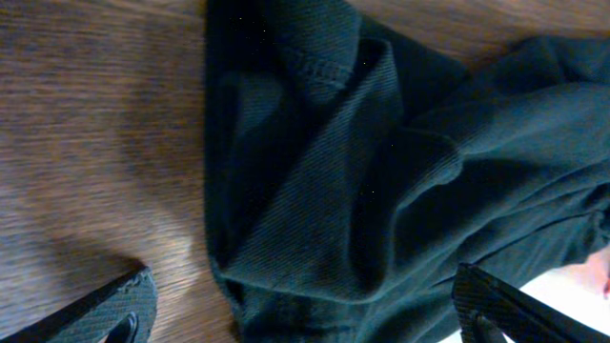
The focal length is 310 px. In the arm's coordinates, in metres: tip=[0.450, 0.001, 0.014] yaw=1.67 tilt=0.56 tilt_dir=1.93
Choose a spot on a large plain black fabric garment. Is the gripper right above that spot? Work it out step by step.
Large plain black fabric garment: pixel (483, 163)
Going straight down, the gripper lands at: (302, 281)
Gap right in the image ≈ 0.128 m
Gap up in the image ≈ 0.014 m
Image right, in the arm's axes = (cos(yaw), sin(yaw)) = (cos(1.67), sin(1.67)) = (-0.099, 0.995)
Image up, in the arm's axes = (-sin(yaw), cos(yaw)) = (-0.995, -0.099)
Move = gap right * image right + gap up * image up = 0.128 * (-0.099, 0.995) + 0.014 * (-0.995, -0.099) = (-0.027, 0.126) m
Goal = tip + move = (0.450, 0.001) + (-0.027, 0.126) = (0.423, 0.127) m
Distance to move = sqrt((-0.027)^2 + 0.126^2) = 0.129 m
Lined up (within 0.02 m)? 0.129 >= 0.02, so no
